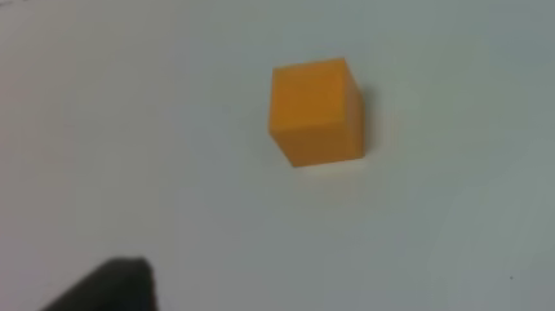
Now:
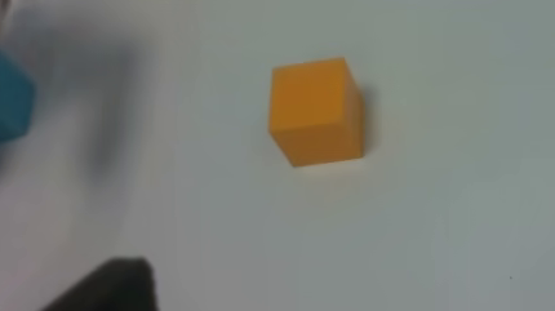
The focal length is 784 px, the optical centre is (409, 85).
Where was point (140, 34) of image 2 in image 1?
[140, 34]
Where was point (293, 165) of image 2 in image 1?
[293, 166]
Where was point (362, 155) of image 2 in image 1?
[362, 155]
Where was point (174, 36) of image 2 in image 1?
[174, 37]
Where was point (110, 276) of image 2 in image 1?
on the gripper
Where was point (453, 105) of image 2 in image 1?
[454, 105]
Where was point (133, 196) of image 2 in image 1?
[133, 197]
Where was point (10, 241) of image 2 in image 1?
[10, 242]
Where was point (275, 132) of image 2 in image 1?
[275, 132]
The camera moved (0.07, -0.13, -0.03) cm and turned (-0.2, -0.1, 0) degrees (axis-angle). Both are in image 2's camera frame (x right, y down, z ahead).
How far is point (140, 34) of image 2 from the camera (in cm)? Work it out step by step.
In image 1: (140, 34)
Lens distortion: small
Corrected for the turn = (140, 34) rotated by (0.2, 0.1, 0) degrees = (141, 31)
Disparity in y = 31 − 34 = -3 px, too small to triangulate
Depth by eye ≈ 44.2 cm
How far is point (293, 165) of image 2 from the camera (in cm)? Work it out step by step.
In image 1: (293, 166)
Lens distortion: small
Corrected for the turn = (293, 166) rotated by (0.2, 0.1, 0) degrees = (294, 163)
Disparity in y = 163 − 165 = -2 px, too small to triangulate
Depth by eye ≈ 37.2 cm
